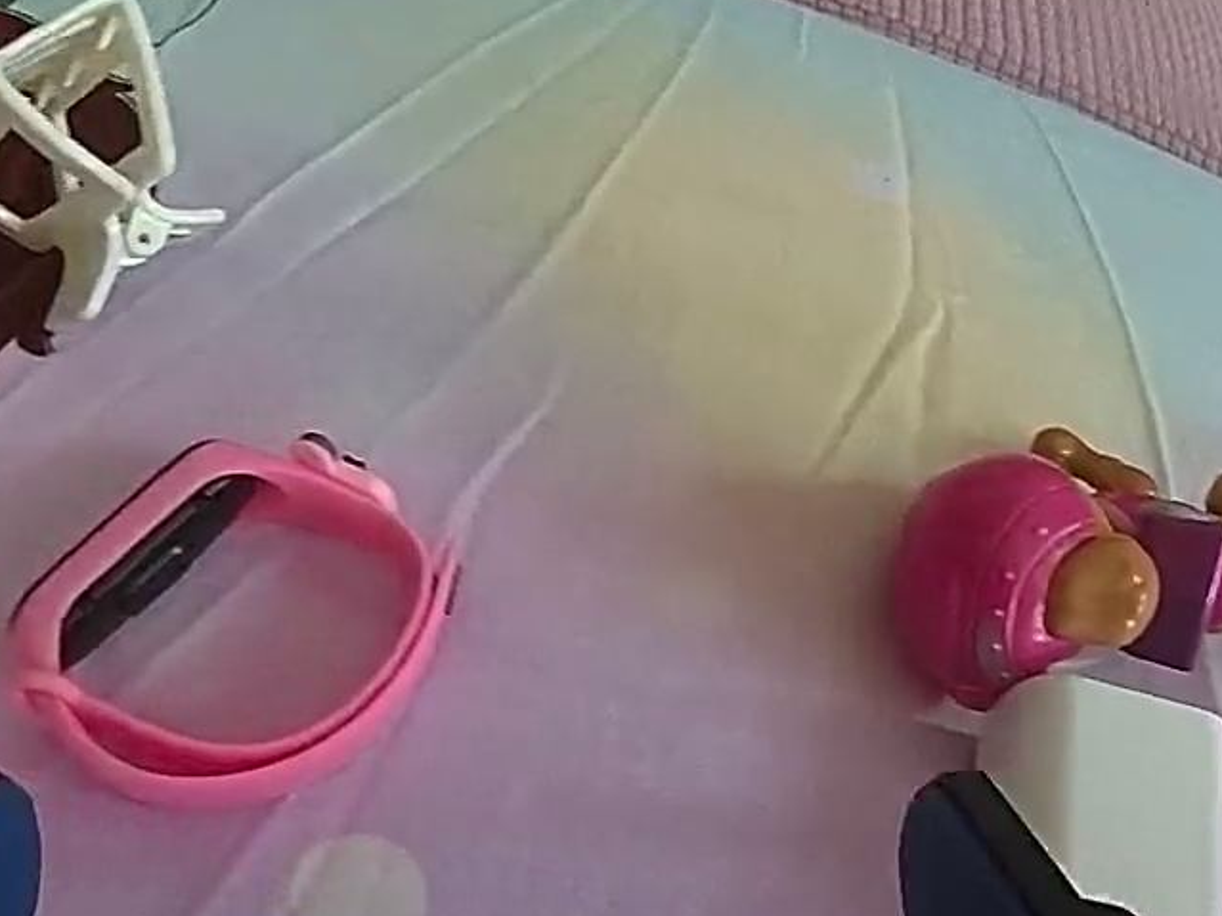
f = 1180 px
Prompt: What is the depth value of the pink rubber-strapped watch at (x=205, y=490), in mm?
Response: 172 mm.

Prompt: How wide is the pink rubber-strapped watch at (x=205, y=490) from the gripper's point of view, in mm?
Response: 61 mm.

